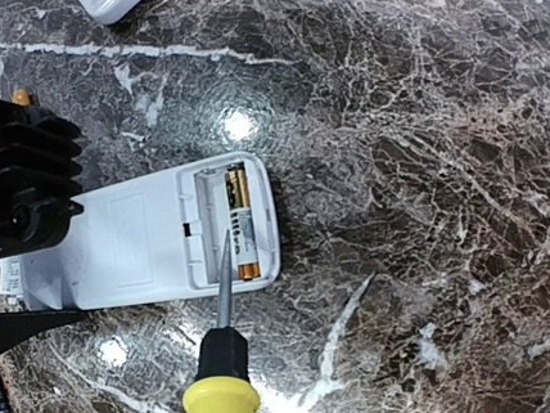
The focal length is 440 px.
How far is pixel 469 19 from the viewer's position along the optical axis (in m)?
0.169

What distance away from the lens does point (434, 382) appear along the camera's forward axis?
0.507 ft

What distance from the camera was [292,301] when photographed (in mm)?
174

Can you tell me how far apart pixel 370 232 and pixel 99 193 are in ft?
0.382

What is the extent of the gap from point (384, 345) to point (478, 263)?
48 mm

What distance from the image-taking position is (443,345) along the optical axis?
156mm

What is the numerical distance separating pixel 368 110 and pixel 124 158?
11.5cm

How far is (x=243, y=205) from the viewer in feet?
0.559

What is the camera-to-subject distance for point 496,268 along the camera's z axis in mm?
155

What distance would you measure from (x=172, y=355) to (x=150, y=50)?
5.87 inches

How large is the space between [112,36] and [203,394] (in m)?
0.197

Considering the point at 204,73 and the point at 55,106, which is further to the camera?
the point at 55,106

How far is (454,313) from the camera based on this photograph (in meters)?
0.157

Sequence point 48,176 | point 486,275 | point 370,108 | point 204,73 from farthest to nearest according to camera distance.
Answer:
point 204,73 → point 370,108 → point 486,275 → point 48,176

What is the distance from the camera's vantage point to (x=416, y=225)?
165 millimetres

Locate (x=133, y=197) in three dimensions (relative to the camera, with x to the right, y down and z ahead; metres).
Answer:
(-0.059, -0.004, 0.178)

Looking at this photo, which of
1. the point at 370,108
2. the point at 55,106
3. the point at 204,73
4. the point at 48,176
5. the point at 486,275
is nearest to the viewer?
the point at 48,176

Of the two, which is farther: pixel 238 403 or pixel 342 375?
pixel 342 375

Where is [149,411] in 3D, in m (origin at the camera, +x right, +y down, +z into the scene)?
(-0.057, 0.095, 0.183)

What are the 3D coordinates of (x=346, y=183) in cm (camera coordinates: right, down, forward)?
(2.8, -0.9, 17.5)

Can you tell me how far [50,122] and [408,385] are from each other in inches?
5.98

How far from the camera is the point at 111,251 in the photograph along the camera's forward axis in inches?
6.99

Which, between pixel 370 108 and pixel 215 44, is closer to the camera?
pixel 370 108
